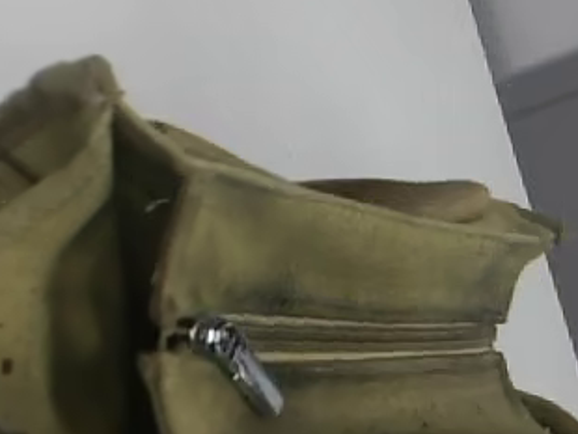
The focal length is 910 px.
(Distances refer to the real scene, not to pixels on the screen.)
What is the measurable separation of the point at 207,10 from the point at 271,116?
6.2 cm

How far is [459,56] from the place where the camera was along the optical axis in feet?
2.125

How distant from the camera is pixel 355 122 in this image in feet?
1.745

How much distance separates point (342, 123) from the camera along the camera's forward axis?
521 millimetres

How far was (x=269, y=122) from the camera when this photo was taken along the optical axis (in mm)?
467

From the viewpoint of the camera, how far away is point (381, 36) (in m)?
0.571

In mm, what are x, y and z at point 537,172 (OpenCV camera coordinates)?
(294, -52, 1138)

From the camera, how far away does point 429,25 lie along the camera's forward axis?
2.039 feet

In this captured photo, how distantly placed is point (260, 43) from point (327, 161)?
0.243ft

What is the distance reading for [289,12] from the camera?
1.639ft

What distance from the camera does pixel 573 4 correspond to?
72.4cm

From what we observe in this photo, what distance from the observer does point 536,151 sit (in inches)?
44.71

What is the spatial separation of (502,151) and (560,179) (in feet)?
1.567

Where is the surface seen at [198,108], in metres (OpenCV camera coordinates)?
(-0.042, -0.050, 0.422)

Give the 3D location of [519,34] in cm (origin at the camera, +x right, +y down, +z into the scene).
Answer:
(17.8, -14.2, 75.4)
